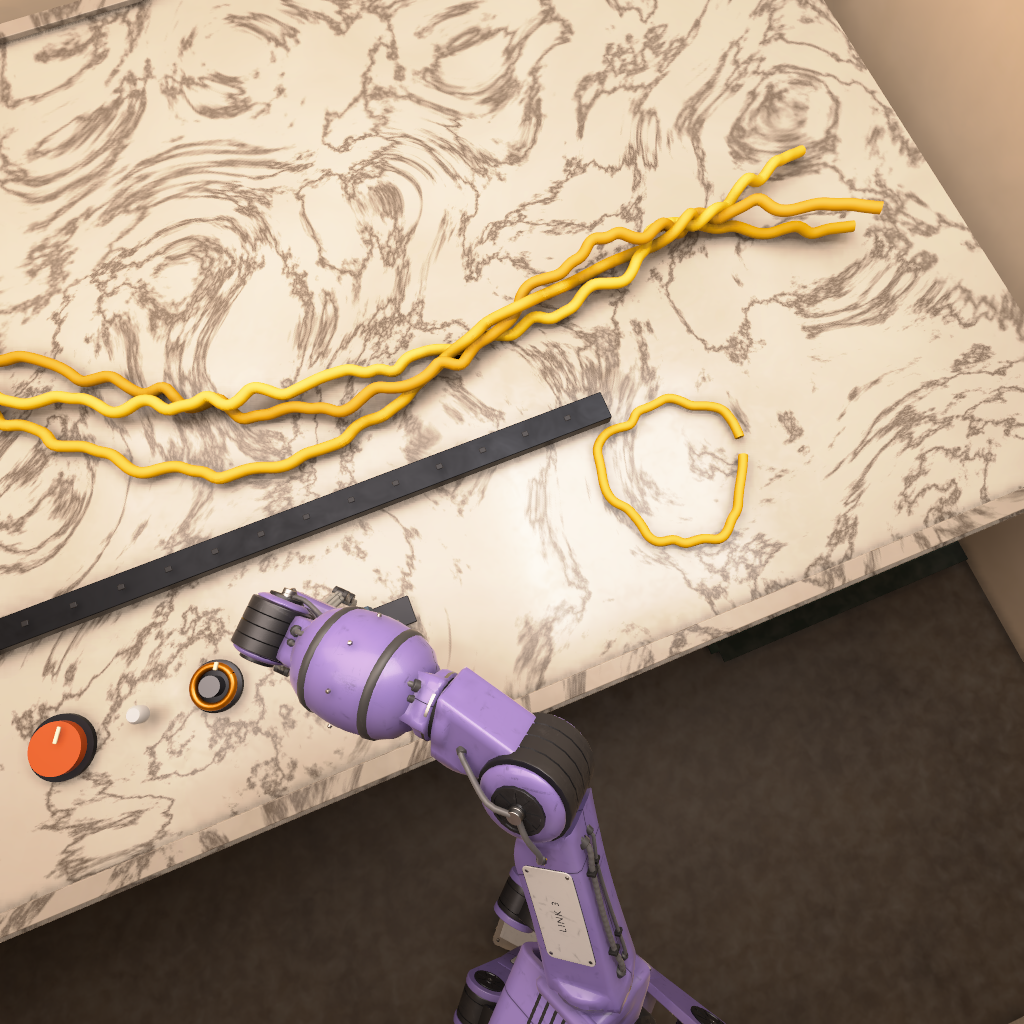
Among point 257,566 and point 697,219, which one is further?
point 697,219

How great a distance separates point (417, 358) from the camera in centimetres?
123.6

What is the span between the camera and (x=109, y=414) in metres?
1.189

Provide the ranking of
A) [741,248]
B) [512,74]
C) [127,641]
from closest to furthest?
[127,641] < [741,248] < [512,74]

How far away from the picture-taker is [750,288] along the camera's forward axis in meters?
1.292

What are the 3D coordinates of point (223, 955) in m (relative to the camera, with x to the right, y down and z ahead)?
(-0.775, 1.191, 1.724)

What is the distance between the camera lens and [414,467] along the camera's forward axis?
3.864 ft

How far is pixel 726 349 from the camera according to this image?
126.2 centimetres

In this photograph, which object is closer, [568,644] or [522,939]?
[568,644]

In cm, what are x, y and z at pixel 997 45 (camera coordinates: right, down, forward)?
(101.2, -97.3, 133.9)

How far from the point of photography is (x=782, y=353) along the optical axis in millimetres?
1261

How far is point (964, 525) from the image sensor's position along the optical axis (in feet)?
3.844

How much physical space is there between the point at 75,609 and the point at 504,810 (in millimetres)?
925

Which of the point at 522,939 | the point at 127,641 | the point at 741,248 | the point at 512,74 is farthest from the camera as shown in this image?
the point at 522,939

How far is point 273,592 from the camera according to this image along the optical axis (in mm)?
723

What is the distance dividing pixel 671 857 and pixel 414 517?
128.1 cm

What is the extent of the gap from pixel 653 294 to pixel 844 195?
0.471 meters

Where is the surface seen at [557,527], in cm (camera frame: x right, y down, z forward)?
(8.4, 2.9, 118.2)

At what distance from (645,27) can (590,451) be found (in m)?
1.006

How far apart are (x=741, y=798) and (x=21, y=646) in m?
1.756

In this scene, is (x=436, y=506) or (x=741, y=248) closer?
(x=436, y=506)

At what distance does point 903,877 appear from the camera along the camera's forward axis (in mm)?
1771

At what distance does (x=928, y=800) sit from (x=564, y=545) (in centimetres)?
146.6
